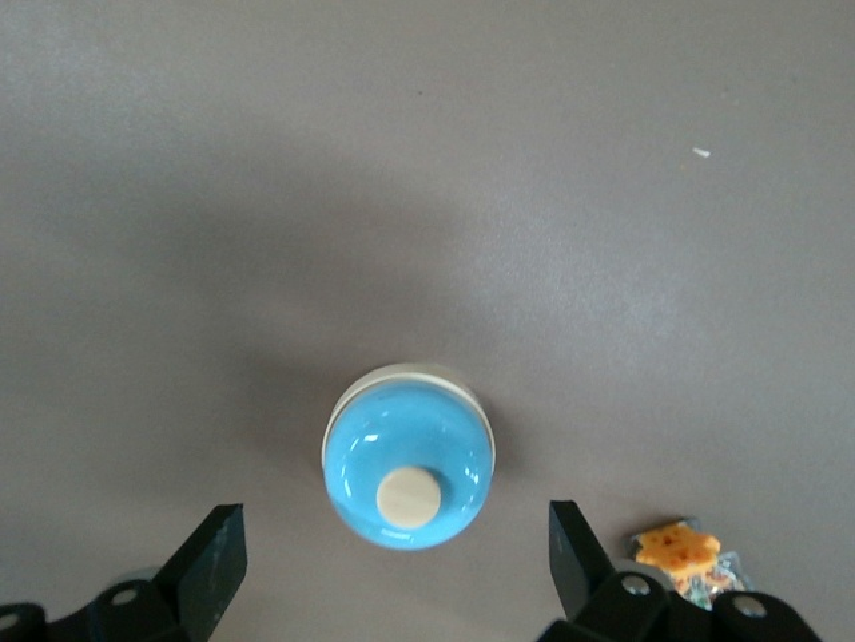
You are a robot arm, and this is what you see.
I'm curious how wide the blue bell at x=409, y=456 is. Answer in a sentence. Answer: A gripper closing on the blue bell at x=409, y=456 needs an opening of about 5.9 cm.
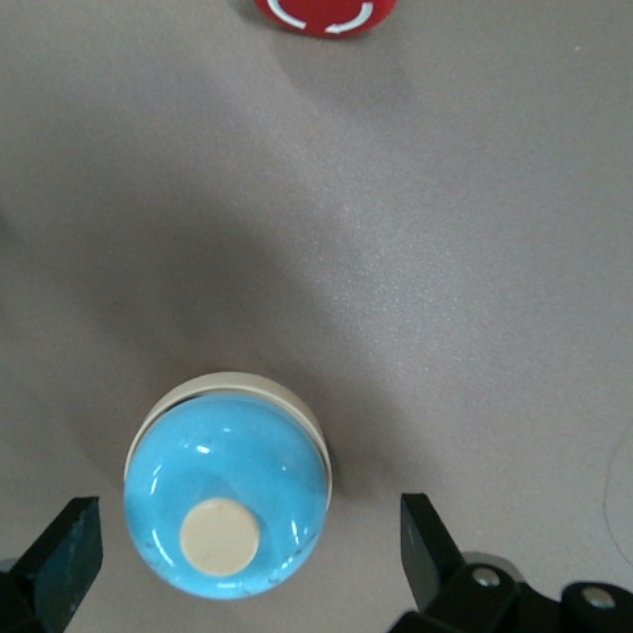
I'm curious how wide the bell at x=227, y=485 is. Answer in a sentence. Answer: A gripper closing on the bell at x=227, y=485 needs an opening of about 5.6 cm.
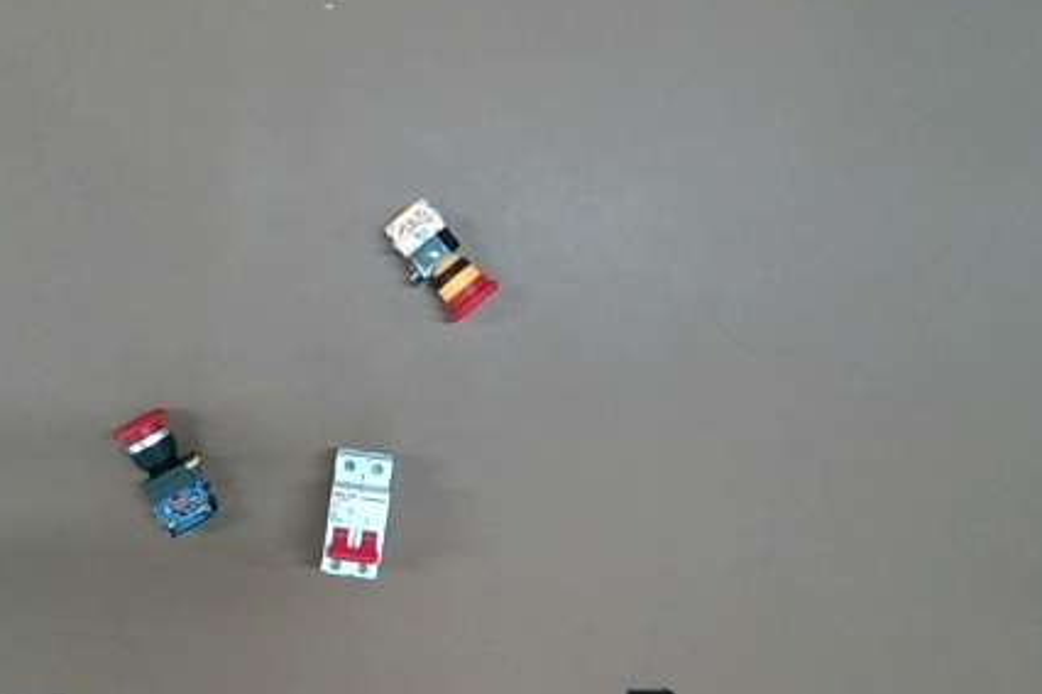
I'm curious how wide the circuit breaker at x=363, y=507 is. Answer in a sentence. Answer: A gripper closing on the circuit breaker at x=363, y=507 needs an opening of about 3.7 cm.
